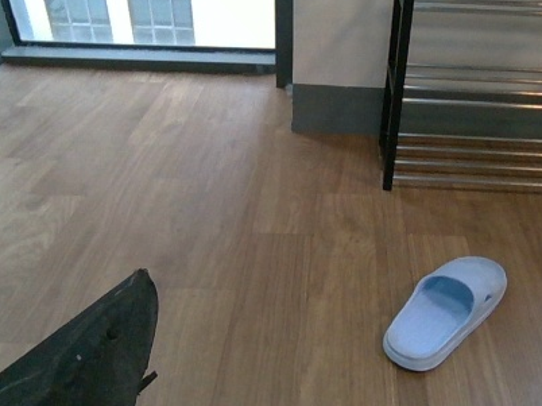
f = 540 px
Prompt: Would a 20 centimetres slot accommodate the pale blue moulded slide located at 455,297 widthwise?
Response: Yep

Prompt: Next, the distance between the rack located at 446,161 and the pale blue moulded slide located at 455,297. No need to be exact.
Response: 43 centimetres

